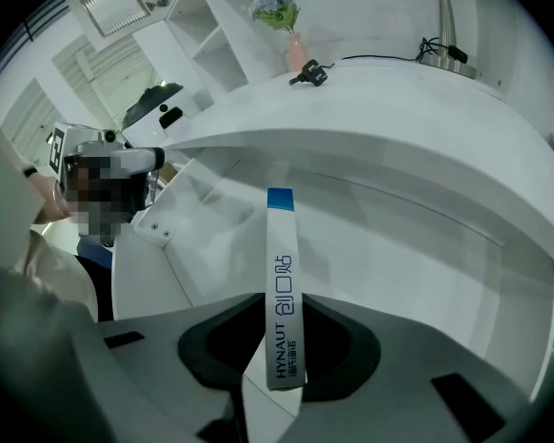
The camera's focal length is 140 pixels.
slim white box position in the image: 282,276
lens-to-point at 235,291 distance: 17 centimeters
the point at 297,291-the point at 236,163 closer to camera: the point at 297,291
